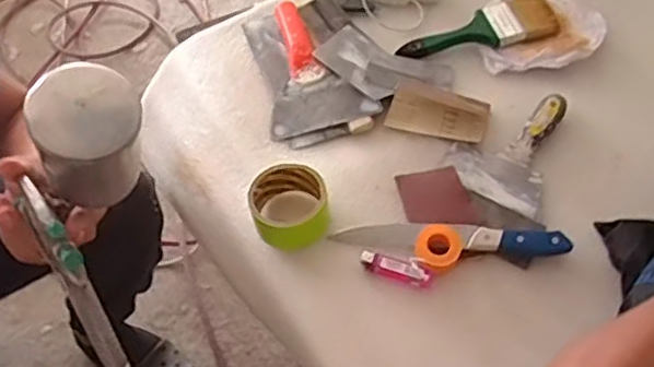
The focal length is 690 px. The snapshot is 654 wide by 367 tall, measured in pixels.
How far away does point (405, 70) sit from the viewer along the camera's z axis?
93.3 cm

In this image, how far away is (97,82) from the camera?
49.7 centimetres

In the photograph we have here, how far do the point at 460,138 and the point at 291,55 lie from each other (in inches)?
10.11

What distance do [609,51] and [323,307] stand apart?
1.772 ft

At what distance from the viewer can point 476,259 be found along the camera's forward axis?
30.02 inches

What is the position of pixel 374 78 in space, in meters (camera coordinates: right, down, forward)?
(0.063, -0.139, 0.913)

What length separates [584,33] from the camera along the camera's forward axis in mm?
943

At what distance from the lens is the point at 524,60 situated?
0.93 metres

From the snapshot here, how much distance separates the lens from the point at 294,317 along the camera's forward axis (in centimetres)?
73.4

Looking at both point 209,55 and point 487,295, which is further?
point 209,55

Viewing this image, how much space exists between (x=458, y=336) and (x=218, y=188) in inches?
13.61

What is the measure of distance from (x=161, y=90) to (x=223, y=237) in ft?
0.92

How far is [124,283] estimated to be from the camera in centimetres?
111.5

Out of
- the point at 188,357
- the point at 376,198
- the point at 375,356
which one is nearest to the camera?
the point at 375,356

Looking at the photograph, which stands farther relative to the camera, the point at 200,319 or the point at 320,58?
the point at 200,319

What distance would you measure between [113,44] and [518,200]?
49.66 inches

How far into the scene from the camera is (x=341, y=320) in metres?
0.72

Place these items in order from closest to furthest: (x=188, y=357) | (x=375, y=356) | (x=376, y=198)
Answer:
(x=375, y=356), (x=376, y=198), (x=188, y=357)

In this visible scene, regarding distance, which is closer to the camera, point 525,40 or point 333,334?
point 333,334

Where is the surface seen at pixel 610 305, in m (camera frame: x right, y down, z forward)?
(0.300, 0.129, 0.732)

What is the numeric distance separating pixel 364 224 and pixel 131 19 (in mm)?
1228

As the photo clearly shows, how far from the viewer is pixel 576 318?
0.72 m

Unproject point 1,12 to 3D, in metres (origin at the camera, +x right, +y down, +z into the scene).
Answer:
(-0.886, -0.466, 1.886)
